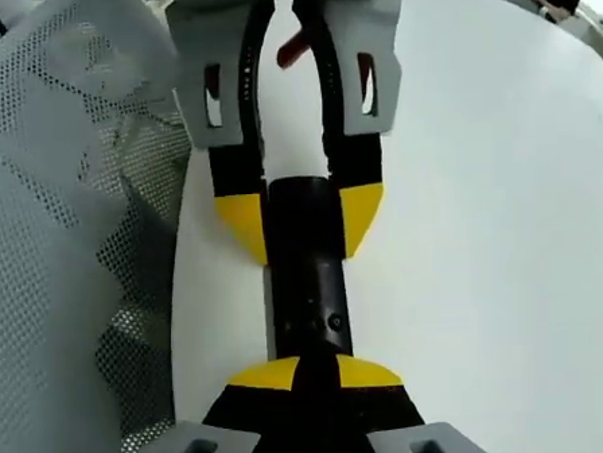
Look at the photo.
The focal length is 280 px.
How far back from the lens is the spot at pixel (491, 275)?
153 mm
At what distance from the camera does the spot at pixel (489, 243) appear?
162 mm
Straight-line distance, the spot at pixel (489, 243) to the spot at pixel (512, 69)?
286 mm
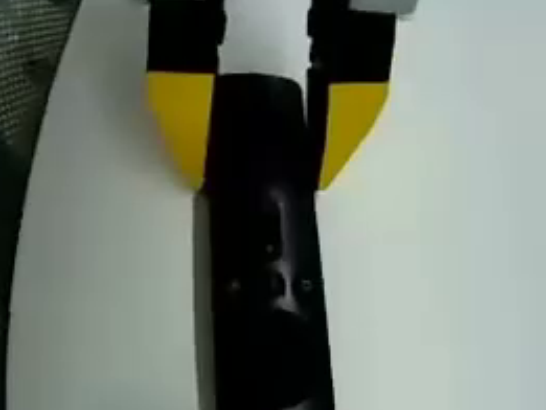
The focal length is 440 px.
How far back from the lens is the spot at pixel (421, 245)?
169 mm
At what distance from the camera does the spot at pixel (63, 229) appear?
149 mm
Straight-line distance, the spot at pixel (538, 40) to the spot at pixel (415, 67)?
118 mm
